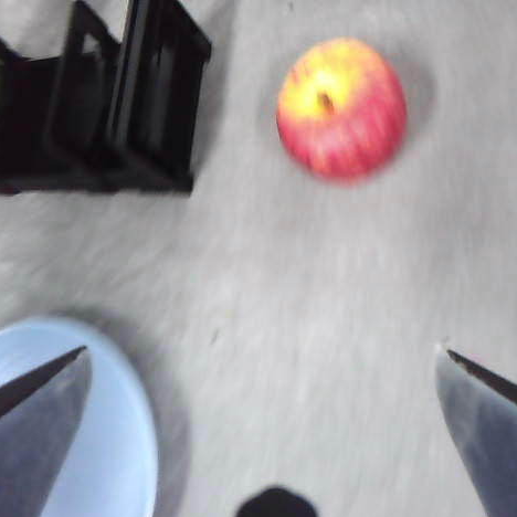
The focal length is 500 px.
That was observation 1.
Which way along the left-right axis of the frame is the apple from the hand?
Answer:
right
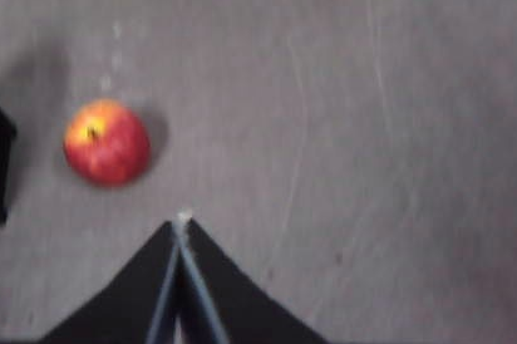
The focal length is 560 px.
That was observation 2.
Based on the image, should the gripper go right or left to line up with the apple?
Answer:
left
